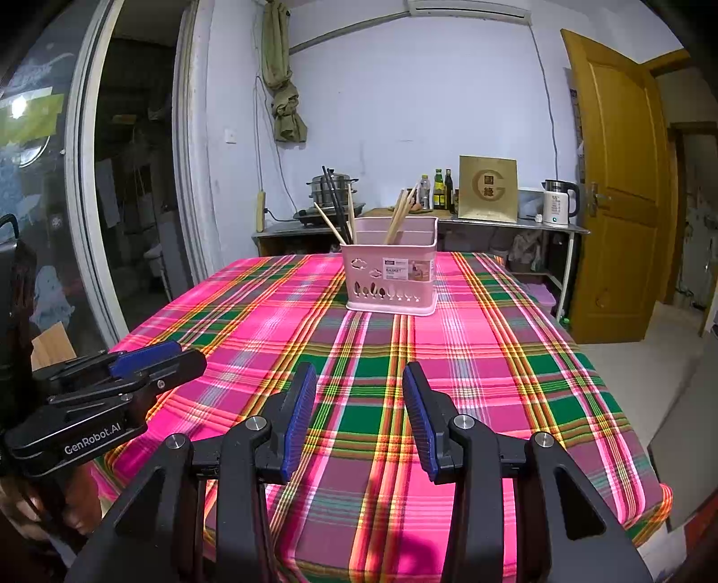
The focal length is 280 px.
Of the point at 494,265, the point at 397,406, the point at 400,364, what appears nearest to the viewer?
the point at 397,406

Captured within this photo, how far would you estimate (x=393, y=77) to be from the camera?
1334mm

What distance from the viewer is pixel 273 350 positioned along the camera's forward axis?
360mm

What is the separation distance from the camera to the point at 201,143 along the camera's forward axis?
3.423ft

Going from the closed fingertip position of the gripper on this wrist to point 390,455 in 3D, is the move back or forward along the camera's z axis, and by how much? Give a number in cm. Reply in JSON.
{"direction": "forward", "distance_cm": 7.1}

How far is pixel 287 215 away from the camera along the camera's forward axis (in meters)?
1.810

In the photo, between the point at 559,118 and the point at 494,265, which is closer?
the point at 494,265

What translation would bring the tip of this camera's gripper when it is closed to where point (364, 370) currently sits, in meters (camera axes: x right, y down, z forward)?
(0.007, 0.043, 0.179)

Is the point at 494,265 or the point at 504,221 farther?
the point at 504,221

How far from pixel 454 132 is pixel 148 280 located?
10.680ft

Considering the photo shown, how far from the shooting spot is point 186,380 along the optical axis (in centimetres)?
14.0

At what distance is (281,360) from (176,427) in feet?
0.525

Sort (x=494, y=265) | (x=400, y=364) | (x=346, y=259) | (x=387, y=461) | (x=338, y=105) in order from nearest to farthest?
(x=387, y=461) → (x=400, y=364) → (x=346, y=259) → (x=494, y=265) → (x=338, y=105)

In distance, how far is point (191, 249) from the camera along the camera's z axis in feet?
4.212

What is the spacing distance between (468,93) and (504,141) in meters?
0.383

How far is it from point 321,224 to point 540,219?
46.32 inches

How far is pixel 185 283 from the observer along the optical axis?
1.736 meters

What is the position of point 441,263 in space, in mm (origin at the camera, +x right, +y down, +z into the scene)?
(205, -91, 649)

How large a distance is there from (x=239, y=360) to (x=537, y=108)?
2.008 meters

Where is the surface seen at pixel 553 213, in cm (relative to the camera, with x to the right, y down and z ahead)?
(95.8, -42.9, 105.2)

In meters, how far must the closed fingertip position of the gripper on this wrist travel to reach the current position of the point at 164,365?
0.114

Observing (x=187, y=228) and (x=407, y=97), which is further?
(x=407, y=97)

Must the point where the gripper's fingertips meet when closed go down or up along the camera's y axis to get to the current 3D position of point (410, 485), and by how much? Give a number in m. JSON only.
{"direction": "down", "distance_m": 0.103}

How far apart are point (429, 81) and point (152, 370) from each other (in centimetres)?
192.7

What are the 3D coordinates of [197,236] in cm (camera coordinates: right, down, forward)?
(-81.6, -33.1, 121.6)

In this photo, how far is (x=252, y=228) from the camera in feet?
4.818

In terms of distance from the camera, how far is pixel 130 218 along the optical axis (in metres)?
2.195
